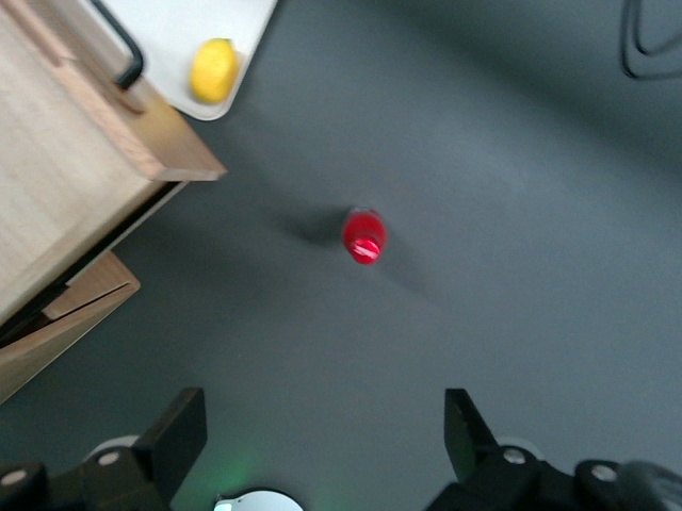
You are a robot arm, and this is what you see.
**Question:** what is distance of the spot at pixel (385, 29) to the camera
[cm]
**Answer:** The camera is 53.2 cm from the spot at pixel (385, 29).

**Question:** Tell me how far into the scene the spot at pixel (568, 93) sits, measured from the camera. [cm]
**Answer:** Approximately 54.7 cm.

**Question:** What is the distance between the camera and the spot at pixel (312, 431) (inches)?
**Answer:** Somewhere near 26.7 in.

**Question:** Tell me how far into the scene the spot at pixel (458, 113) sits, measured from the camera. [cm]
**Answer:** That's 55.6 cm.

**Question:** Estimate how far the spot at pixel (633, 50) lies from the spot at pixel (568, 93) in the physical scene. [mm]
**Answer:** It comes to 94 mm.

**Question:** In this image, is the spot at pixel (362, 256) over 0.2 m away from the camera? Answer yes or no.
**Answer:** yes

